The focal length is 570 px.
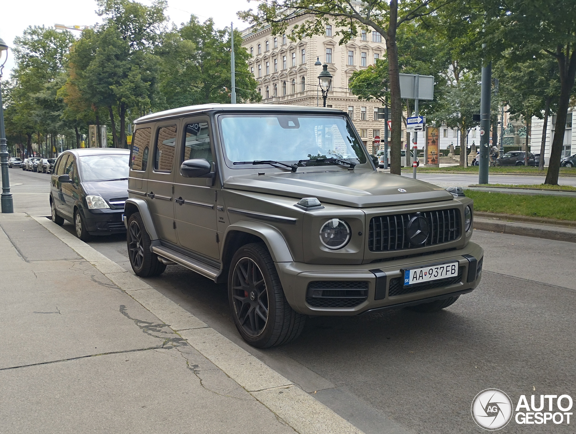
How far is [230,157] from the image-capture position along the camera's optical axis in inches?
188

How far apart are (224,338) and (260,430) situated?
4.76ft

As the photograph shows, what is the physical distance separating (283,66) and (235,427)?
2998 inches

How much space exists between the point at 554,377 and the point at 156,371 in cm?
254

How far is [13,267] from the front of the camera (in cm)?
702

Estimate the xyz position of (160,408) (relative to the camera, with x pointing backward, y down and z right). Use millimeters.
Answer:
(-3092, 1046, -695)

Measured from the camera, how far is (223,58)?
1897 inches

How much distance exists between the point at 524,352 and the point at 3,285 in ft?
16.8

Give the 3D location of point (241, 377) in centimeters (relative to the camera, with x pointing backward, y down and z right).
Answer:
(-353, 100, -29)

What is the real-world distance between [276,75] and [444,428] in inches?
3045

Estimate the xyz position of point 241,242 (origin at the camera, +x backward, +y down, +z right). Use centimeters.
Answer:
(-440, 20, -36)

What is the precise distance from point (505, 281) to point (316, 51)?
2690 inches

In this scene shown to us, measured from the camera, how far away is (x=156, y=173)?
595 centimetres

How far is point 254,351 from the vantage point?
162 inches

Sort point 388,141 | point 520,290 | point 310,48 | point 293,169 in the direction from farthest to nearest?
point 310,48, point 388,141, point 520,290, point 293,169

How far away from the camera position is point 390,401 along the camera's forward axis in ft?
10.8

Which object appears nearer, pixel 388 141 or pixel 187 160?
pixel 187 160

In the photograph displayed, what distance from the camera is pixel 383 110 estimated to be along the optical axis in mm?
29781

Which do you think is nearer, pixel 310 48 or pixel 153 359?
pixel 153 359

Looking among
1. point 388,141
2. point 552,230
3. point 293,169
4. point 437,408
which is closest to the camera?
point 437,408

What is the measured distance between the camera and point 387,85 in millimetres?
45812

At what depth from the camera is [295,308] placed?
3.73 m

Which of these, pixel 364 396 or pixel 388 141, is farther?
pixel 388 141
